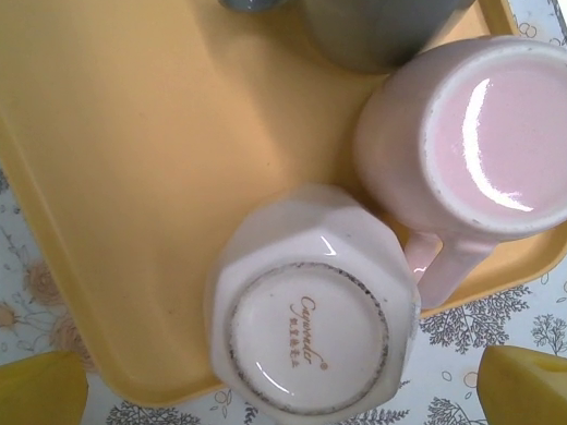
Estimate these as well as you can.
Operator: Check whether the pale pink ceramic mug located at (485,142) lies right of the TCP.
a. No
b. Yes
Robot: b
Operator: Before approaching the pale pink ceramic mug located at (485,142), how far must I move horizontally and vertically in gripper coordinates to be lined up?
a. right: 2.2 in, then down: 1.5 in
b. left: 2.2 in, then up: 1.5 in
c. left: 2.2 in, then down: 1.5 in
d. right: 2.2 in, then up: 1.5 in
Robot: d
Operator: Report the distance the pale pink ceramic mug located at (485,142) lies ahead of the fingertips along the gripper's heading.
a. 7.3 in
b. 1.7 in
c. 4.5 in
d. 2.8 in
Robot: b
